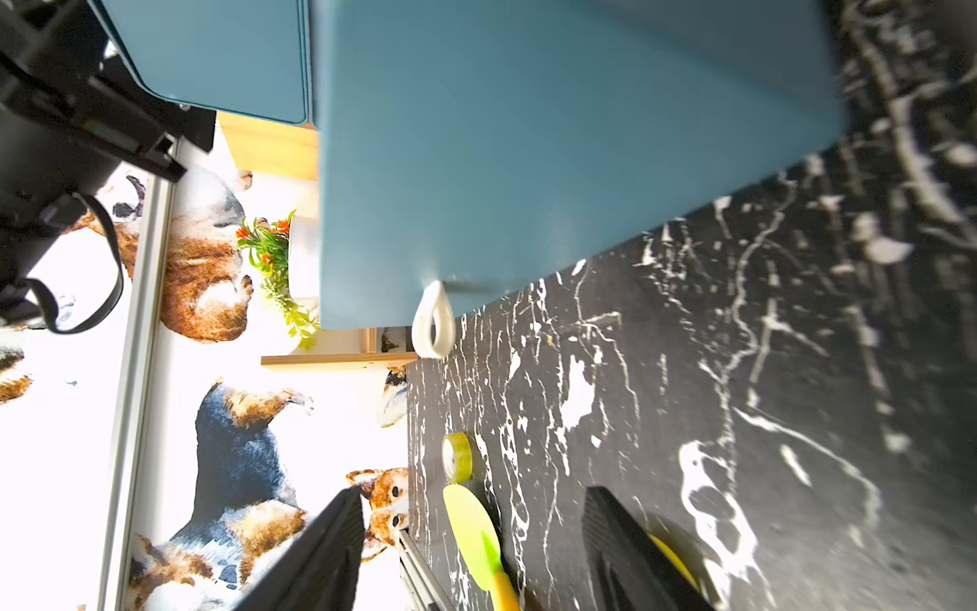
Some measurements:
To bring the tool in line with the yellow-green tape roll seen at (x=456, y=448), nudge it left.
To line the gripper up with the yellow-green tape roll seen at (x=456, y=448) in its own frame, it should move 0.021 metres to the left and 0.188 metres down.
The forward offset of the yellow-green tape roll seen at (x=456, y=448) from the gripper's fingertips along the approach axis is 0.192 metres.
